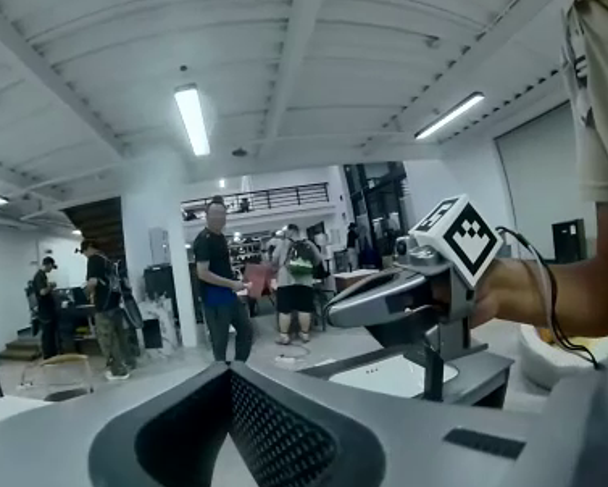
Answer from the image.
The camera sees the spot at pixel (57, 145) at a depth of 1.78 metres.
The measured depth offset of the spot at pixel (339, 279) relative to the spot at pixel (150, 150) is 1.22 metres.
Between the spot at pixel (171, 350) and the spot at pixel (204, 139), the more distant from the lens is the spot at pixel (171, 350).
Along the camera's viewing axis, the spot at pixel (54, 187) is 2.57 metres out.
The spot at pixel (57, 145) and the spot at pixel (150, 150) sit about 1.25 metres from each other.
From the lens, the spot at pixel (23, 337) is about 2.46 metres away.
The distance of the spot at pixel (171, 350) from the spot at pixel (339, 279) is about 2.76 metres.
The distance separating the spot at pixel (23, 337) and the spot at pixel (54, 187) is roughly 3.13 metres.
